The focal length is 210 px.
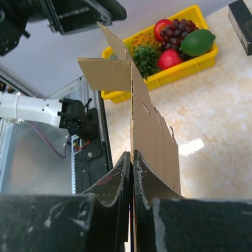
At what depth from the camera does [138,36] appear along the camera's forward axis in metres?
0.672

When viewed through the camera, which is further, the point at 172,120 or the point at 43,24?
the point at 43,24

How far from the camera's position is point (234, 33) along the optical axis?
60.9 cm

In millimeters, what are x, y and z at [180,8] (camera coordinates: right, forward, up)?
(196, 722, 419)

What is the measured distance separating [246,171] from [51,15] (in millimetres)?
460

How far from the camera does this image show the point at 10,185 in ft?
2.586

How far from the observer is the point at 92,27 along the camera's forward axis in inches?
11.07

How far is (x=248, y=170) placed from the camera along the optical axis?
1.386ft

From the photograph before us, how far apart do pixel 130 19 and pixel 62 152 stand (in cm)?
52.7

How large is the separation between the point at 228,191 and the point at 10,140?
893 millimetres

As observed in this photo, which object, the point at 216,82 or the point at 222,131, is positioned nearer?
the point at 222,131

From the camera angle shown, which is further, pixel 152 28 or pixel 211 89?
pixel 152 28

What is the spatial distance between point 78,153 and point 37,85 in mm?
404

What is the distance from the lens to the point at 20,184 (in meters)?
0.763

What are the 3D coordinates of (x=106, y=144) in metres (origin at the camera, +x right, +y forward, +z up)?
(-0.060, 0.654, -0.057)

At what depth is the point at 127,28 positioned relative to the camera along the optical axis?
0.755 metres

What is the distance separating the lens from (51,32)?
0.726m
